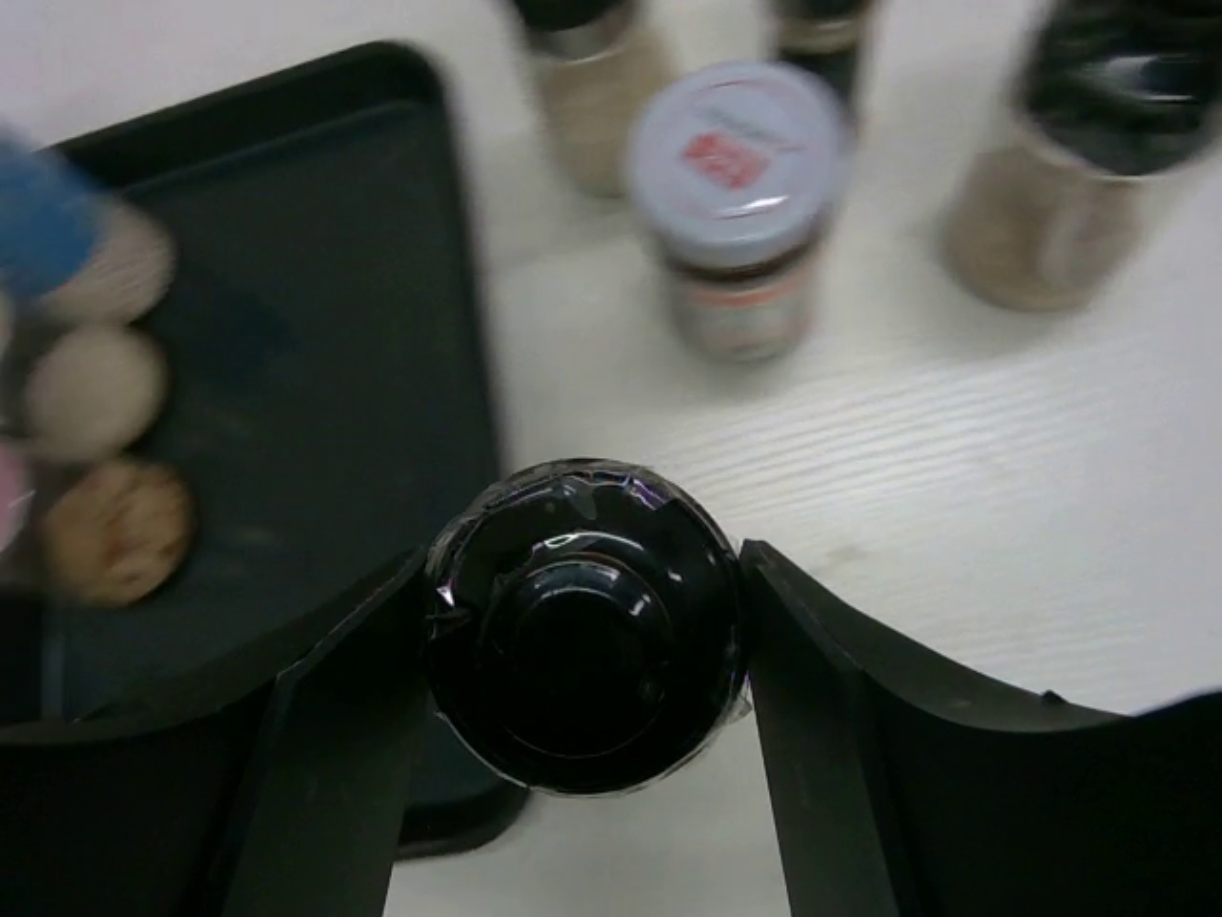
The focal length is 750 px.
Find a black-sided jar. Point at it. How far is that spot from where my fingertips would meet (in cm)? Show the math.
Where the fingertips would meet: at (589, 562), depth: about 14.9 cm
Black-sided jar: at (587, 640), depth: about 11.4 cm
Ahead = object depth - fingertip depth = 11.4 - 14.9 = -3.5 cm
Right of the fingertips: about 0.1 cm
Down from the fingertips: about 0.7 cm
Total distance = sqrt(ahead^2 + right^2 + down^2) = sqrt((-3.5)^2 + 0.1^2 + 0.7^2) = 3.6 cm
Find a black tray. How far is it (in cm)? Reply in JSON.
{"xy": [329, 430], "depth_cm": 32.4}
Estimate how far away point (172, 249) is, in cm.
36.3
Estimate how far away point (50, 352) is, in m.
0.323
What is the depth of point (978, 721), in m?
0.061
